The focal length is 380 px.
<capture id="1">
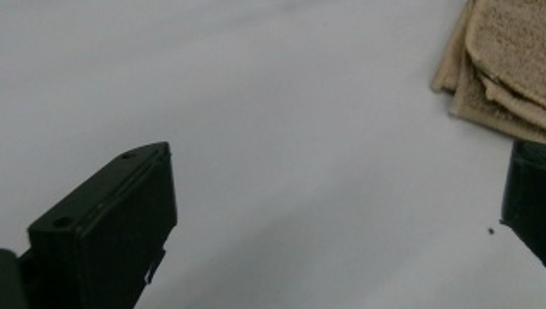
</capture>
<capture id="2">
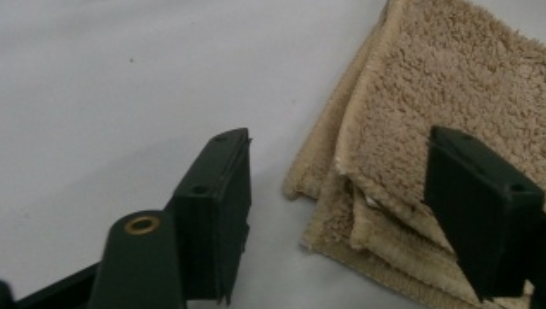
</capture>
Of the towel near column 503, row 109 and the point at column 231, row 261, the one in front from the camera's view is the point at column 231, row 261.
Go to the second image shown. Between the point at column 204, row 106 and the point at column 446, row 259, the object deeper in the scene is the point at column 204, row 106.
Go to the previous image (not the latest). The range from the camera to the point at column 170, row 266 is 14.0 cm.
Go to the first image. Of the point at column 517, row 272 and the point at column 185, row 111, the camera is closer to the point at column 517, row 272.
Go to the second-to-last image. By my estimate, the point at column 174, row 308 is 13.2 cm from the camera.
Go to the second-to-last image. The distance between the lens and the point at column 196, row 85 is 18.8 cm.
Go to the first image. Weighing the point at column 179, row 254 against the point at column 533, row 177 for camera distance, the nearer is the point at column 533, row 177.
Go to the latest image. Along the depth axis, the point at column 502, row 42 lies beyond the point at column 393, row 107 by 3.2 cm.
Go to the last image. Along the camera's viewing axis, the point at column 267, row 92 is 14.5 cm out.
